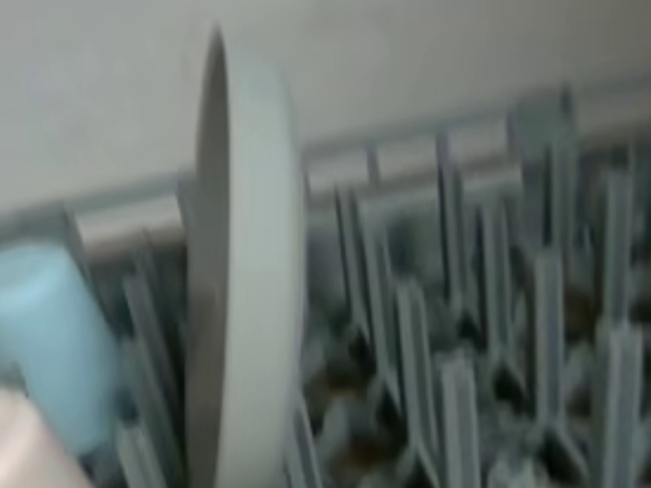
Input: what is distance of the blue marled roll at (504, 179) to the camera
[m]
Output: The camera can't see the blue marled roll from here.
Input: Identify the one closer to the camera: pixel (306, 50) or pixel (619, 363).
Output: Pixel (619, 363)
Input: Looking at this photo, is the rack at (604, 413) or pixel (3, 230) farther from where the picture was taken?
Output: Pixel (3, 230)
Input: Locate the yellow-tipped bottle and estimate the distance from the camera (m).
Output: I don't see any yellow-tipped bottle in this image.
